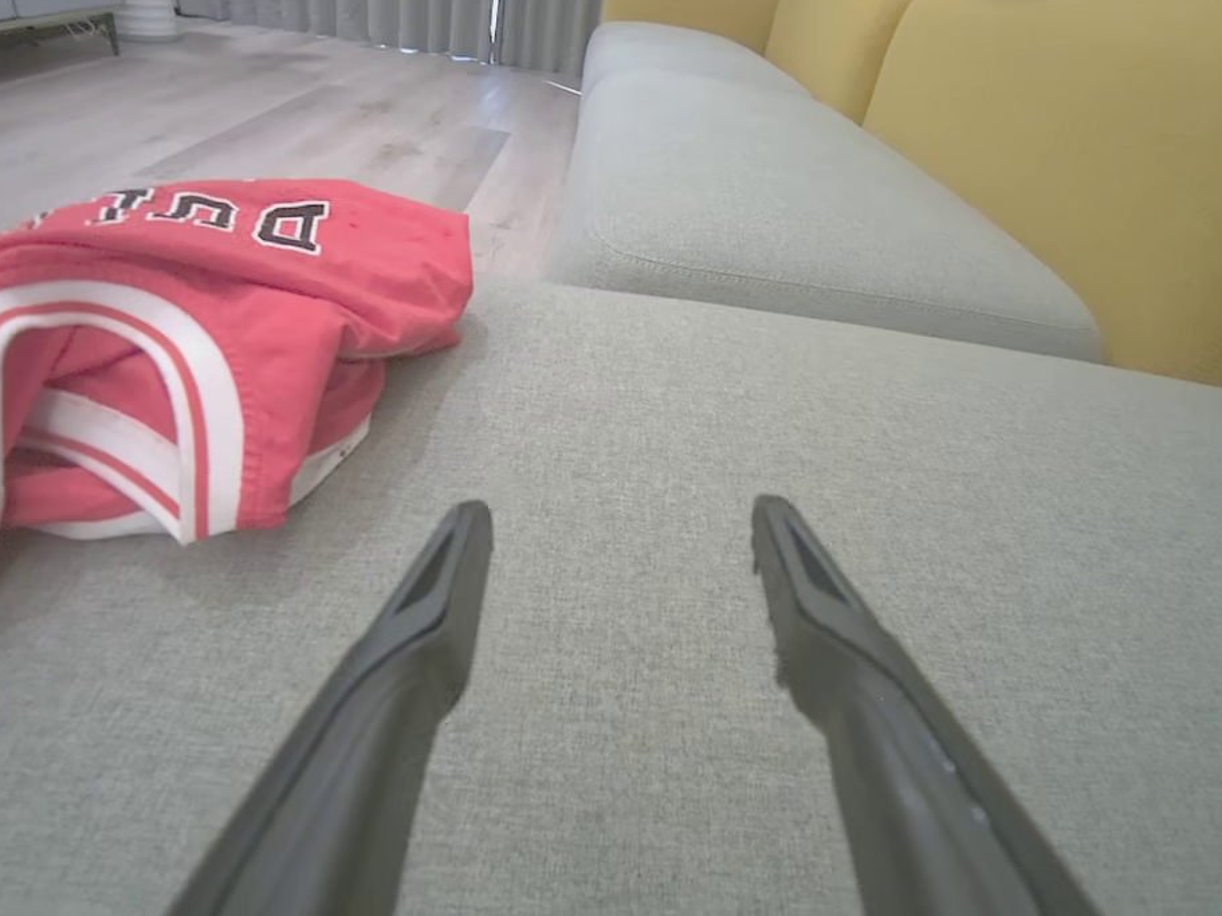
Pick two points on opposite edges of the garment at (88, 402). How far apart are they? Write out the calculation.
Physical size ≈ 10.2 cm
Opposite edges: (19, 228), (140, 532)
Size in pixels = √((140 − 19)² + (532 − 228)²) = 327 px
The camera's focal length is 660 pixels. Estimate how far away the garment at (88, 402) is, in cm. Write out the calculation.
Depth = focal length × physical size / size in pixels = 660 × 10.2 / 327 = 20.6 cm
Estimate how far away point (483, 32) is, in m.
3.197
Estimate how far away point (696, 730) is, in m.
0.187
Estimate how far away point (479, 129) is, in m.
2.178
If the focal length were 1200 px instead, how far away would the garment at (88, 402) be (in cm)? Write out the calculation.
Depth = focal length × physical size / size in pixels = 1200 × 10.2 / 327 = 37.4 cm
